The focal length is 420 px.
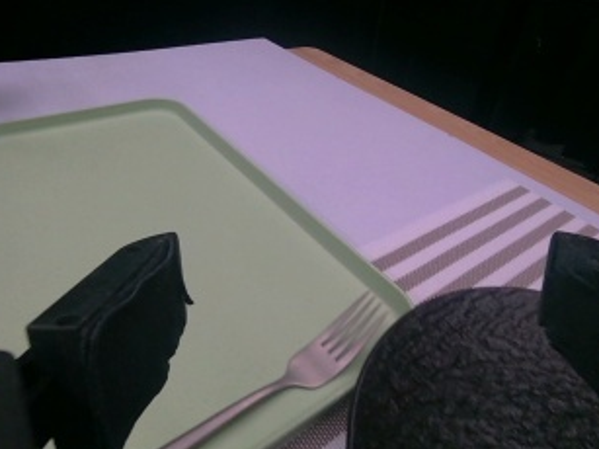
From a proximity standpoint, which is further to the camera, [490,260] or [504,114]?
[504,114]

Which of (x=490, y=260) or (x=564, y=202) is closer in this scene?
(x=490, y=260)

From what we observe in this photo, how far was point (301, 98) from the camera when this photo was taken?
0.52 m

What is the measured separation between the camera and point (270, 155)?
40.6 cm

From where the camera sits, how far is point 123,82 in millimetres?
524

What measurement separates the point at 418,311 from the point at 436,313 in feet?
0.04

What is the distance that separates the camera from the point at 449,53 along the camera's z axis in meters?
1.55

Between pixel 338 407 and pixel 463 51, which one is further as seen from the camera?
pixel 463 51

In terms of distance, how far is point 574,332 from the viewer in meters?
0.08

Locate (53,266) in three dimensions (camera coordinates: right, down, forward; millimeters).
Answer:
(-153, 26, 271)

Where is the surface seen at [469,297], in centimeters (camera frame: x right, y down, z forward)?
(10.0, 4.3, 24.3)

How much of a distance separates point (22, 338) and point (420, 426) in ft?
0.68

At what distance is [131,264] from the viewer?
0.260ft

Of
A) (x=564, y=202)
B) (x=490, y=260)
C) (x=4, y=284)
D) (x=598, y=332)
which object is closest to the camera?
(x=598, y=332)

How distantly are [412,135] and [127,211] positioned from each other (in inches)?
11.79

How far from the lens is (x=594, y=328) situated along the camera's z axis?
74 millimetres

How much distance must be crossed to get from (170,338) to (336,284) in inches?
7.70

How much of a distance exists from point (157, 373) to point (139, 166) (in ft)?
1.05

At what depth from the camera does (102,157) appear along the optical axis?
0.38 metres

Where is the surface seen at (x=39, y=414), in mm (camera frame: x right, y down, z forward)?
(-35, 26, 59)

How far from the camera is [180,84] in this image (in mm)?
532

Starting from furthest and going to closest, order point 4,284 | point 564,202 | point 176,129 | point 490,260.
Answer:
point 176,129, point 564,202, point 490,260, point 4,284

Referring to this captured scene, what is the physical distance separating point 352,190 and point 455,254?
0.11m
